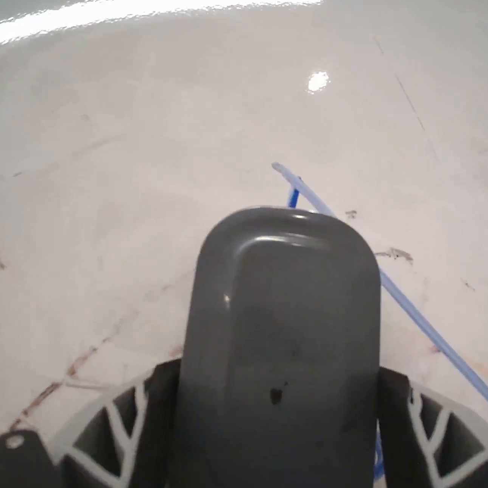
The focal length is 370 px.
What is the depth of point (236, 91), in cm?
14.5
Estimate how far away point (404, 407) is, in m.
0.091
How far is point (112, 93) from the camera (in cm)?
13.4
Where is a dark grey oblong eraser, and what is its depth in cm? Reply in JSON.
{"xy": [272, 449], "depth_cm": 9.3}
